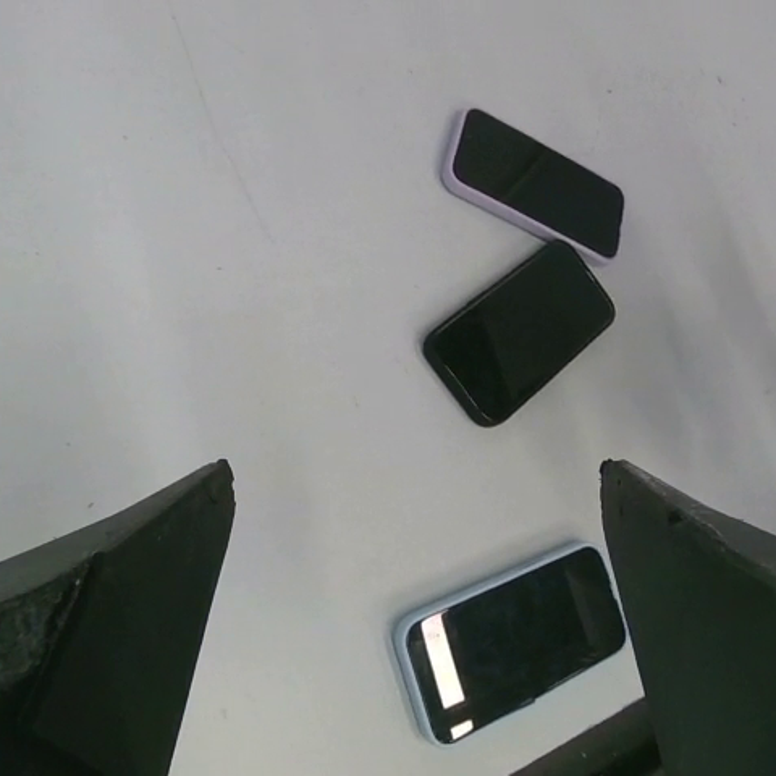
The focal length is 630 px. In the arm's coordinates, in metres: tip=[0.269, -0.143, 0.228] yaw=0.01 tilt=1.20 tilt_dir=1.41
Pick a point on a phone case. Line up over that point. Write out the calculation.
Phone case: pixel (453, 185)
Spot straight below the gripper: (263, 529)
Gap right in the picture: about 0.115 m
Gap up in the picture: about 0.238 m
Picture right, in the arm's axes = (cos(yaw), sin(yaw)) = (cos(0.01), sin(0.01)) = (1.000, 0.010)
Picture up, in the arm's axes = (-sin(yaw), cos(yaw)) = (-0.010, 1.000)
Move = gap right * picture right + gap up * picture up = 0.115 * (1.000, 0.010) + 0.238 * (-0.010, 1.000) = (0.113, 0.239) m
Target = tip + move = (0.269, -0.143) + (0.113, 0.239) = (0.382, 0.096) m
Distance to move = sqrt(0.113^2 + 0.239^2) = 0.264 m
Lined up to begin with (within 0.02 m)? 0.264 >= 0.02, so no
